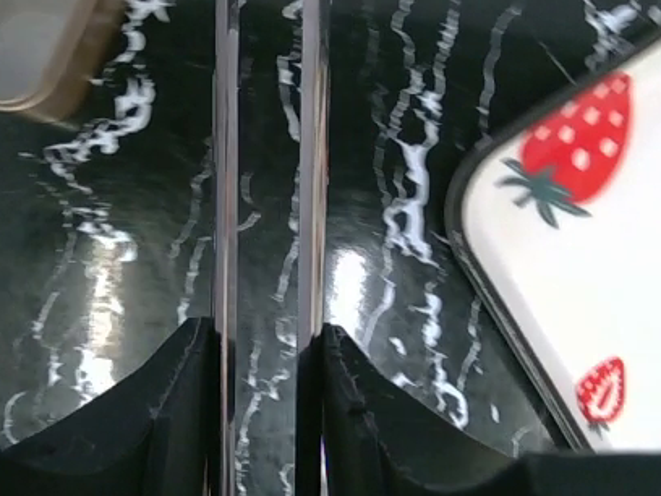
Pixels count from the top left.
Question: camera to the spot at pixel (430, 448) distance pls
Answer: About 0.078 m

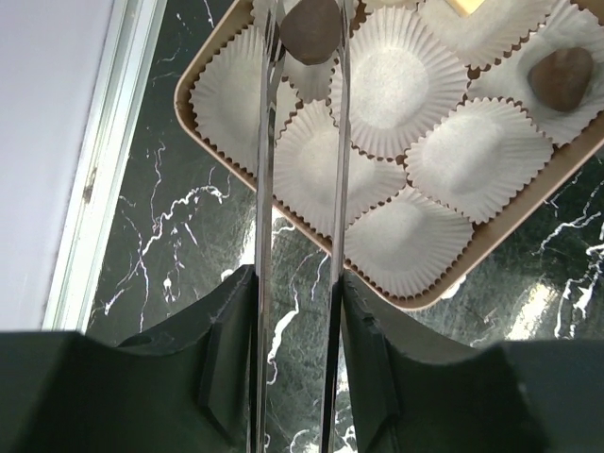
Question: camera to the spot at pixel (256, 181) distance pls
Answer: About 0.211 m

